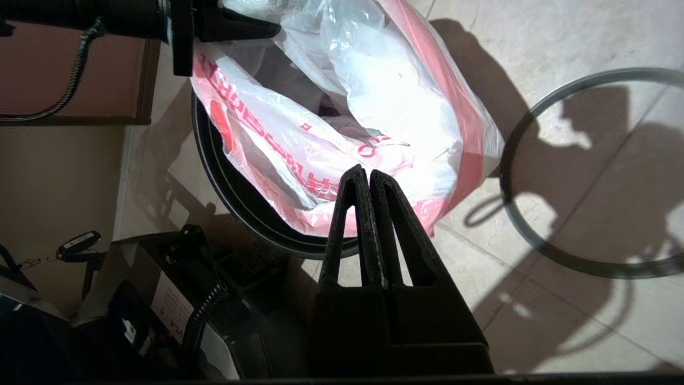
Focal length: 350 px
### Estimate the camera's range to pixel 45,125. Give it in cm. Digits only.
79

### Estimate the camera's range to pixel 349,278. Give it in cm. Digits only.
65

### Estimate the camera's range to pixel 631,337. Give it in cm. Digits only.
44

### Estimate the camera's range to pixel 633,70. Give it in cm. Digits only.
40

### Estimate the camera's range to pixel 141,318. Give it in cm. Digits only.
59

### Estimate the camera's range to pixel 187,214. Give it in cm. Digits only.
87

